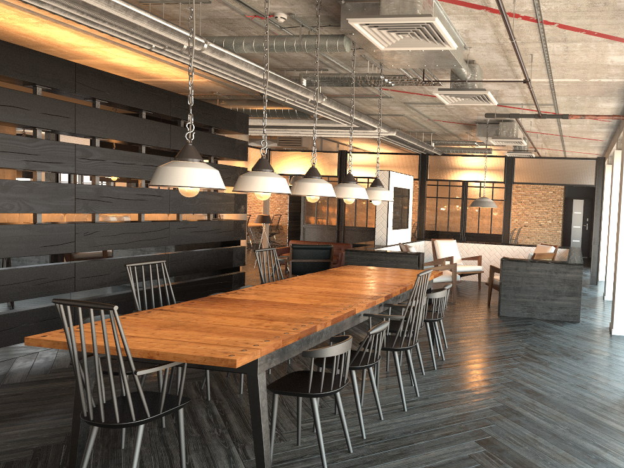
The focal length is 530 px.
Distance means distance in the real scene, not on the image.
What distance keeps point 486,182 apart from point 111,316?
9814mm

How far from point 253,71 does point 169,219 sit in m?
3.67

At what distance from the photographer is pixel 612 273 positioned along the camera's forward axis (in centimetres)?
823

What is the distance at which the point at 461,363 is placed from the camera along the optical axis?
4973mm

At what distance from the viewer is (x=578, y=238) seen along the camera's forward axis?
54.7 ft

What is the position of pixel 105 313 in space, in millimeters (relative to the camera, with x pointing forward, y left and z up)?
(6480, 2049, -842)

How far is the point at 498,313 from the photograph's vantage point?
7130mm

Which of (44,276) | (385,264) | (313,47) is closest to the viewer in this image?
(313,47)

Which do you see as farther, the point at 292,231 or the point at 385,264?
the point at 292,231

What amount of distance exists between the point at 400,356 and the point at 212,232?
3.76 m

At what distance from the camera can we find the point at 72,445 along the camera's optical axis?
3373 mm

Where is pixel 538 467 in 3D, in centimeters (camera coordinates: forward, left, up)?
(286, -129, -138)

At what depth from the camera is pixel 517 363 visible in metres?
4.88

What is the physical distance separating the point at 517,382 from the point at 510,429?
1.01m

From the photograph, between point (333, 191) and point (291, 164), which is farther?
point (291, 164)

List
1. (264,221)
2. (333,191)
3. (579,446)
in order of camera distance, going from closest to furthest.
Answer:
(579,446) → (333,191) → (264,221)

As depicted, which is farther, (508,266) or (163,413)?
(508,266)

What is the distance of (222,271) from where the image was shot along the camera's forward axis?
8204 mm

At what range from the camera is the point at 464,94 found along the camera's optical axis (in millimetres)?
5365

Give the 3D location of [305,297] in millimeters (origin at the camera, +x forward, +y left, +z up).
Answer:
(4215, 36, -480)

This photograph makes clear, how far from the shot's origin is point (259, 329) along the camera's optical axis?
317cm

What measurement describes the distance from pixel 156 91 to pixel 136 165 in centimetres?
90

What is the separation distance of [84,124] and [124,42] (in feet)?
3.37
